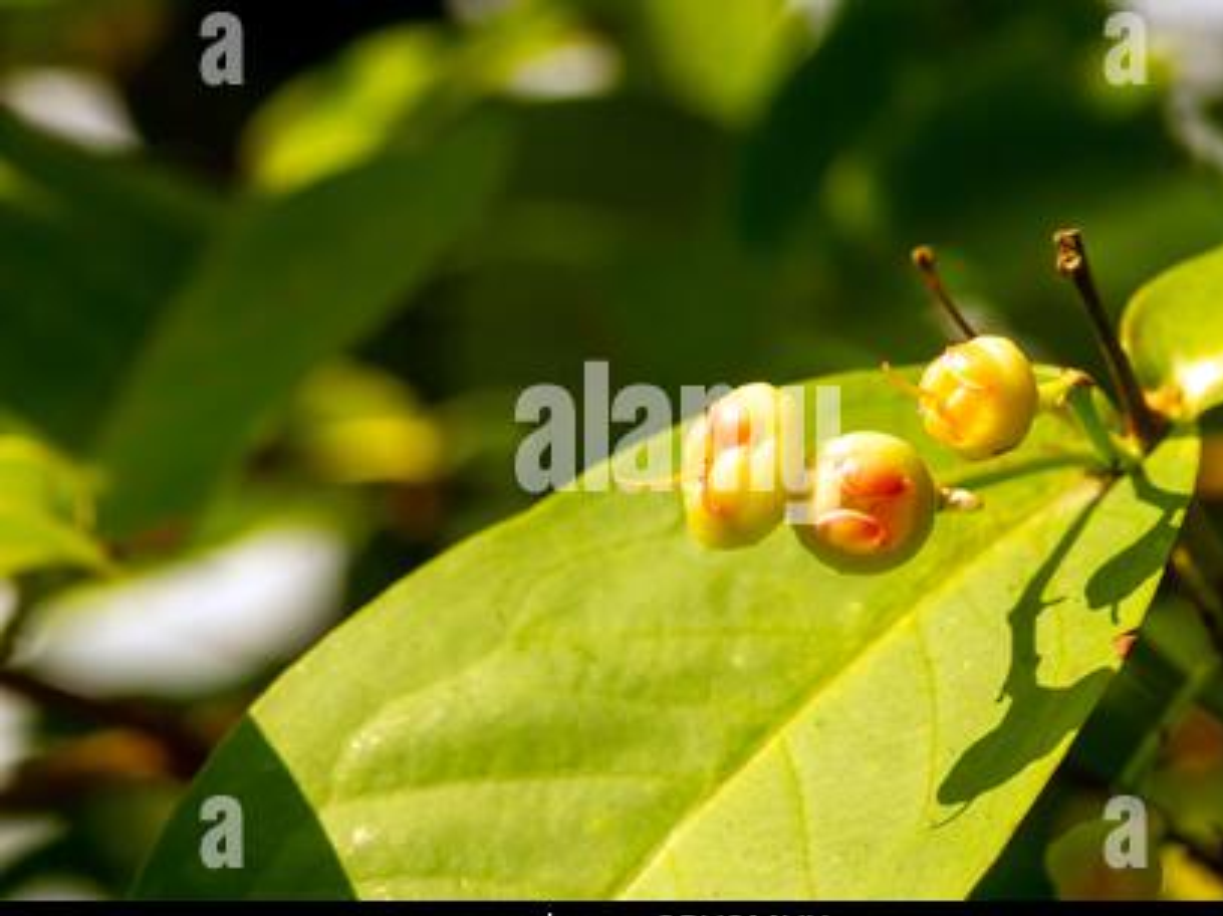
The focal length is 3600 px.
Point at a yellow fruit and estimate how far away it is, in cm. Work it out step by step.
Position in the image: (739, 465)
Endpoints: (715, 546), (766, 384)
Size in pixels = √((766 − 715)² + (546 − 384)²) = 170 px
Physical size ≈ 1.3 cm
Distance = focal length × physical size / size in pixels = 3600 × 1.3 / 170 = 27.5 cm
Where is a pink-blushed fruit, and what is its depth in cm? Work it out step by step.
Position in the image: (869, 501)
Endpoints: (847, 567), (890, 435)
Size in pixels = √((890 − 847)² + (567 − 435)²) = 139 px
Physical size ≈ 1.1 cm
Distance = focal length × physical size / size in pixels = 3600 × 1.1 / 139 = 28.5 cm
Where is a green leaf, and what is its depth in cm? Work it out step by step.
Position in the image: (700, 697)
Endpoints: (167, 833), (1152, 589)
Size in pixels = √((1152 − 167)² + (833 − 589)²) = 1015 px
Physical size ≈ 8.1 cm
Distance = focal length × physical size / size in pixels = 3600 × 8.1 / 1015 = 28.7 cm
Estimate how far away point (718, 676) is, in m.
0.289
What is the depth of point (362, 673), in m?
0.295
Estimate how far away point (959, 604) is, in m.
0.288
